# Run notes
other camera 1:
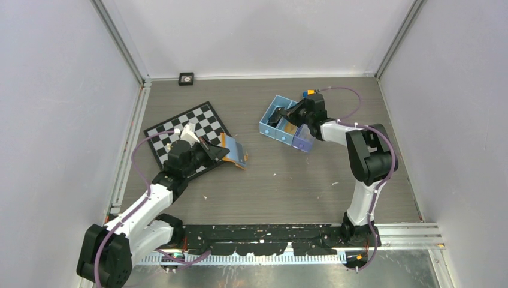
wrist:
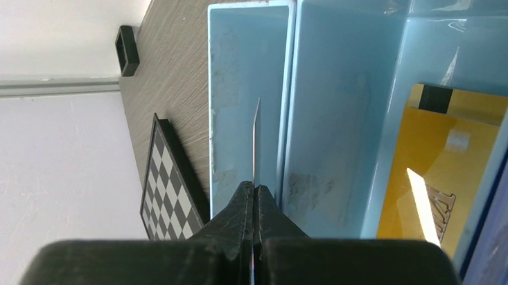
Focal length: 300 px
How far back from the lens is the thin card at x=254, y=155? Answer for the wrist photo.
0.204 meters
